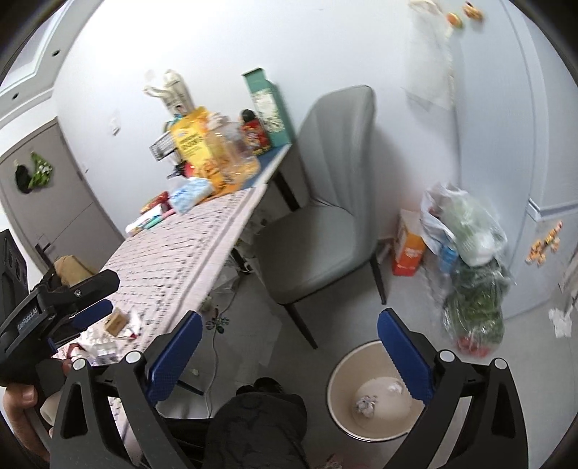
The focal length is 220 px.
lens-to-grey chair at 325,224 distance	83.7 cm
the white tissue at 394,388 camera depth	50.5 cm
shallower of point 369,121 and the orange box at 408,249	point 369,121
depth of the trash at 116,323	28.7 cm
